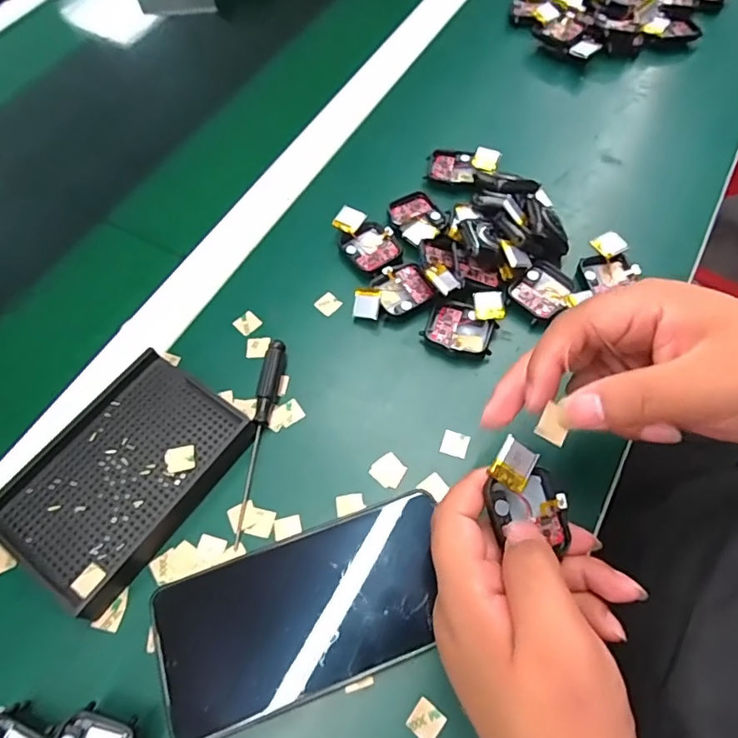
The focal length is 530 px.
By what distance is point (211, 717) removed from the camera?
0.847 feet

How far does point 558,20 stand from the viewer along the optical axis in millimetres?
499

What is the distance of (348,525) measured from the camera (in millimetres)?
305

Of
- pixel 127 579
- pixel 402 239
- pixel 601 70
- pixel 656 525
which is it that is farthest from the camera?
pixel 601 70

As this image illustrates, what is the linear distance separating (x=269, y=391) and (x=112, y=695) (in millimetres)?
181

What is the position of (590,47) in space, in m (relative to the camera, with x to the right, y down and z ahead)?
(0.200, -0.291, 0.483)

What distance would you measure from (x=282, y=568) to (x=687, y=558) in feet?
0.730

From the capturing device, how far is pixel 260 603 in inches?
11.09

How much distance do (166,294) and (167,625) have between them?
231mm

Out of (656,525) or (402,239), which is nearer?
(656,525)

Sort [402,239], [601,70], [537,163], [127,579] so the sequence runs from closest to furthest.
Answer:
[127,579], [402,239], [537,163], [601,70]

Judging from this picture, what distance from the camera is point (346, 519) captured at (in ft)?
1.005

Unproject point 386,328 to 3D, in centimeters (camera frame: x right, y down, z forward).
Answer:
(1.2, -2.8, 37.4)

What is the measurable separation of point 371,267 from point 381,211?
0.178 feet

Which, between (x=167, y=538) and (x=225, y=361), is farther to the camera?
(x=225, y=361)

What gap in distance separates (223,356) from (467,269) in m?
0.181

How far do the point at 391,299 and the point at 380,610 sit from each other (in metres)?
0.201

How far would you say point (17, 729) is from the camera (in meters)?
0.258

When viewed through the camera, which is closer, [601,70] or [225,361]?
[225,361]

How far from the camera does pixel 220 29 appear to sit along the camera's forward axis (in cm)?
125.1

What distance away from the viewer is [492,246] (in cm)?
37.0

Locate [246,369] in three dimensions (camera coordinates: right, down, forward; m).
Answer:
(-0.084, 0.000, 0.364)

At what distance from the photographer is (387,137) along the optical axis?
46.0 cm
